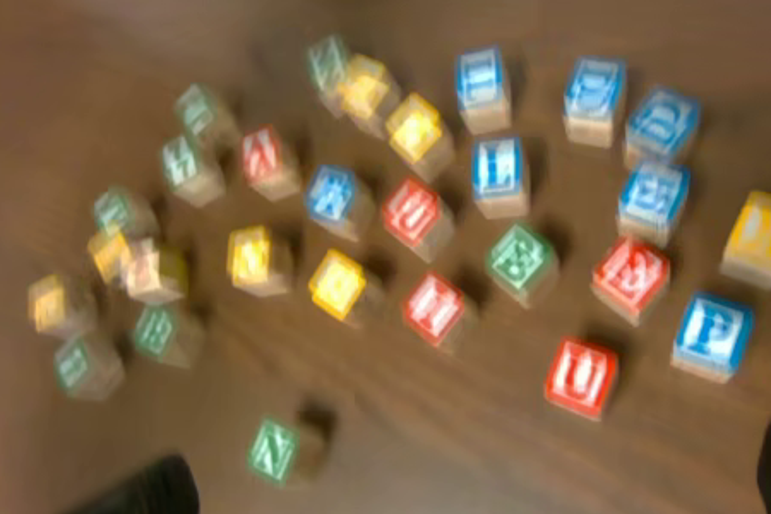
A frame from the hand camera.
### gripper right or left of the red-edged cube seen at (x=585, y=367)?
left

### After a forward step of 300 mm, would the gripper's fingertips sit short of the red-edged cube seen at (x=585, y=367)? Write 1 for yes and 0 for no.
0

